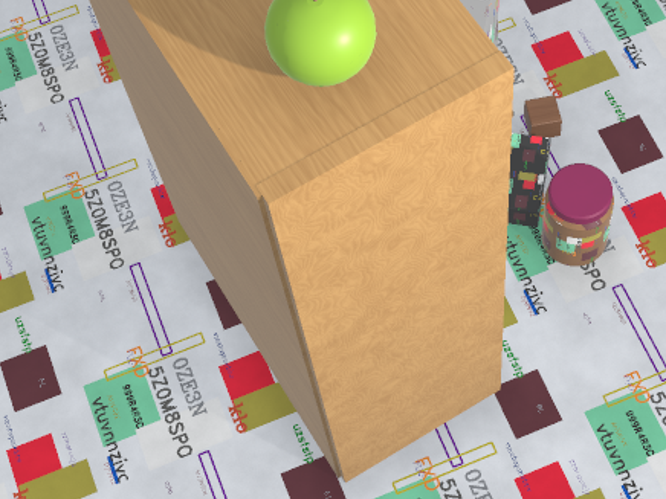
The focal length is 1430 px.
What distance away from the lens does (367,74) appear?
919 mm

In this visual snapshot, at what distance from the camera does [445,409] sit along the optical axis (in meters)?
1.384

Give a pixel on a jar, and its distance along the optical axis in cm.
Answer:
(578, 214), 138.5 cm

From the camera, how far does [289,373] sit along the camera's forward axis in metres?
1.294

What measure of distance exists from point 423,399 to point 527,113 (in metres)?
0.374

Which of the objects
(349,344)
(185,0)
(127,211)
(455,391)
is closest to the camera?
(185,0)

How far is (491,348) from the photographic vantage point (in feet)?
4.312

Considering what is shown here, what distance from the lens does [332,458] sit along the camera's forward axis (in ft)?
4.427

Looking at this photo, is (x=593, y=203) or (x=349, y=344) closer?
(x=349, y=344)

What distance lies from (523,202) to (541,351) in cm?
15.8

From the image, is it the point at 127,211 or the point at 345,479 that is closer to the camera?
the point at 345,479

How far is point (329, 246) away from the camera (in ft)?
3.190

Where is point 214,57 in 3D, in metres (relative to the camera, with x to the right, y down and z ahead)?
(-0.077, -0.126, 0.935)

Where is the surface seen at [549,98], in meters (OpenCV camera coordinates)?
(0.233, -0.163, 1.534)

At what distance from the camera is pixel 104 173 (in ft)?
5.187

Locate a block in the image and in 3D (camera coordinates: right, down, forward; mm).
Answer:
(543, 116), at (225, -143, 1524)

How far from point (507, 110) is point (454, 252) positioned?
171 mm

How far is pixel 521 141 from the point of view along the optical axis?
1.512 metres

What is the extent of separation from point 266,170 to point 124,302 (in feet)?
2.125
